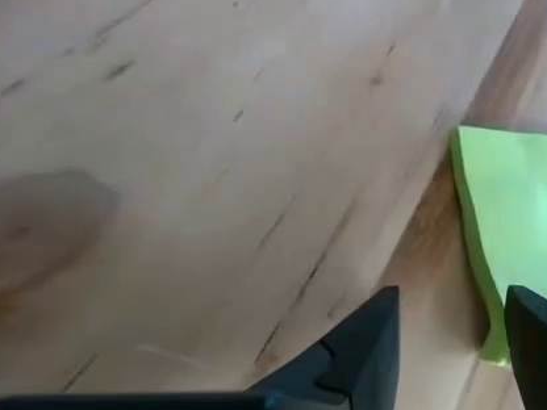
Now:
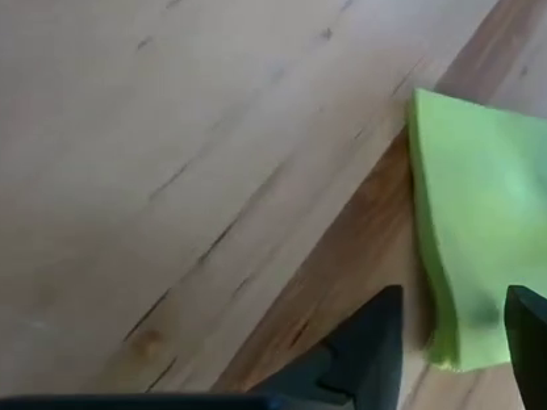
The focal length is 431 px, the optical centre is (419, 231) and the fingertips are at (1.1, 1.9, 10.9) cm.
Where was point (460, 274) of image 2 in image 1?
[503, 279]
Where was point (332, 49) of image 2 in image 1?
[381, 93]
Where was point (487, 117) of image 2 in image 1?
[513, 140]
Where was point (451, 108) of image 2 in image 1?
[485, 137]
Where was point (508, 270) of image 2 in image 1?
[540, 272]
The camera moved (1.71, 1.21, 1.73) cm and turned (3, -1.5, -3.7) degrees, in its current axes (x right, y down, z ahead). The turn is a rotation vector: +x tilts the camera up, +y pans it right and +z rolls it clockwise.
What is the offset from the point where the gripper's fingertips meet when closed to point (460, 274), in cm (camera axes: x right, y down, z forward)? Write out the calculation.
In image 1: (503, 279)
Lens distortion: small
Corrected for the turn = (503, 279) rotated by (-3, 1.5, 3.7) degrees = (511, 308)
Parallax in x = 511 - 460 = 51 px
Pixels from centre = 511 - 419 = 92 px
Depth = (focal length * move right - pixels from centre * move ahead) / parallax = (431 * 1.71 - 92 * 1.73) / 51 = (737.01 - 159.16) / 51 = 577.85 / 51 = 11.3 cm
Right of the camera = (x - centre x) * depth / focal length = (460 - 419) * 11.3 / 431 = 1.1 cm
Down from the camera = (y - centre y) * depth / focal length = (274 - 231) * 11.3 / 431 = 1.1 cm
From the fingertips = (right, down, depth) - fingertips = (1.1, 1.1, 11.3) - (1.1, 1.9, 10.9) = (0.0, -0.8, 0.4) cm
Would closing now pinch that exact spot? maybe
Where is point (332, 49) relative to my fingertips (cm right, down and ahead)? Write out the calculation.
In image 1: (381, 93)
Lens distortion: small
Corrected for the turn = (381, 93) rotated by (-3, 1.5, 3.7) degrees = (401, 116)
Parallax in x = 401 - 332 = 69 px
Pixels from centre = 401 - 419 = -18 px
Depth = (focal length * move right - pixels from centre * move ahead) / parallax = (431 * 1.71 - (-18) * 1.73) / 69 = (737.01 - (-31.14)) / 69 = 768.15 / 69 = 11.1 cm
Right of the camera = (x - centre x) * depth / focal length = (332 - 419) * 11.1 / 431 = -2.2 cm
Down from the camera = (y - centre y) * depth / focal length = (49 - 231) * 11.1 / 431 = -4.7 cm
From the fingertips = (right, down, depth) - fingertips = (-2.2, -4.7, 11.1) - (1.1, 1.9, 10.9) = (-3.3, -6.6, 0.2) cm
Would closing now pinch that exact spot? no
